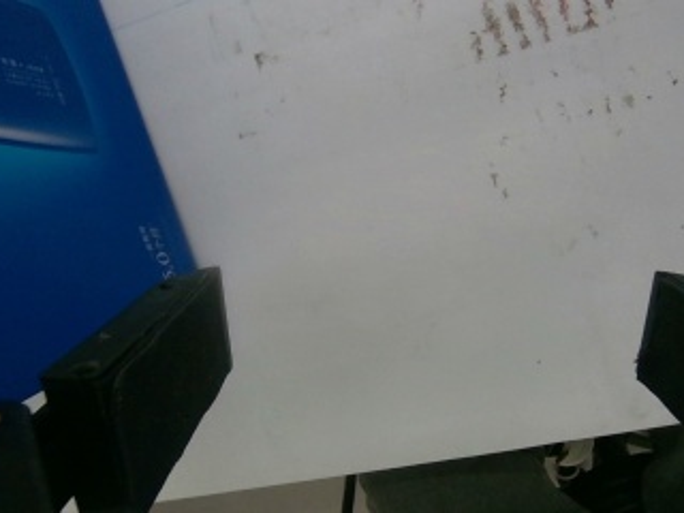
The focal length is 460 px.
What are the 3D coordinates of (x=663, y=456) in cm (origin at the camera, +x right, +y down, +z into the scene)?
(31.2, 19.5, 42.0)

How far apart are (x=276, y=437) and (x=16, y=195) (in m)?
0.200

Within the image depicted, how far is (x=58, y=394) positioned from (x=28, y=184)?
0.556ft

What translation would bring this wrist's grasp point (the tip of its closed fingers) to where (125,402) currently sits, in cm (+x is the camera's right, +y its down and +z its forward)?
(-5.0, 1.3, -4.6)

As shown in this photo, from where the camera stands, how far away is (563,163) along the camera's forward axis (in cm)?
23.4

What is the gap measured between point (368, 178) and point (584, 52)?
0.127 metres

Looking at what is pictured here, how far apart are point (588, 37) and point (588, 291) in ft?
0.433

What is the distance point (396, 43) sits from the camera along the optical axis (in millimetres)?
241

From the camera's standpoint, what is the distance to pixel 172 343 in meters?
0.077

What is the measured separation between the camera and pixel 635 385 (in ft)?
0.814

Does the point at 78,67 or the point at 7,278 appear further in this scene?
the point at 78,67

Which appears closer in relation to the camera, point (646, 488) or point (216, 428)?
point (216, 428)

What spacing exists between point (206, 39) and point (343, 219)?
0.410 feet

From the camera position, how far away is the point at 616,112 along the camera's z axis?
22.3 centimetres

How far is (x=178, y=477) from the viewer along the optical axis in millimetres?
327

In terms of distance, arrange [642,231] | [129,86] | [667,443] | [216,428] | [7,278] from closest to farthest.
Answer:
[7,278] → [642,231] → [129,86] → [216,428] → [667,443]

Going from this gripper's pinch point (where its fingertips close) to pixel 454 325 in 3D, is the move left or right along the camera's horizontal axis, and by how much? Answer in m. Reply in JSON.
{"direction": "right", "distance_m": 0.045}

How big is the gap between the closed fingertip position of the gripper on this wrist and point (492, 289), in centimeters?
15.9

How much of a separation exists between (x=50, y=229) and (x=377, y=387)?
18.7cm

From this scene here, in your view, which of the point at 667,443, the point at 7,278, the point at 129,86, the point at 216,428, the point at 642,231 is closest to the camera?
the point at 7,278

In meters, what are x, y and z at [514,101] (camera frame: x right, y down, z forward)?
(0.090, -0.081, 0.233)

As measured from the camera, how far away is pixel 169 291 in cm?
8.9

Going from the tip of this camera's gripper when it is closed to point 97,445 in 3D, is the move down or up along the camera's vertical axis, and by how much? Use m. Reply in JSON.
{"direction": "down", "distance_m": 0.018}

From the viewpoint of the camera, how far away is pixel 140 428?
69 mm

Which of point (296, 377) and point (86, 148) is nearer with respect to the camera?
point (86, 148)

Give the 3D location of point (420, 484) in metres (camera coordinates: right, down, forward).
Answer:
(0.075, 0.217, 0.435)

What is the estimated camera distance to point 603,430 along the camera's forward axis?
257 mm
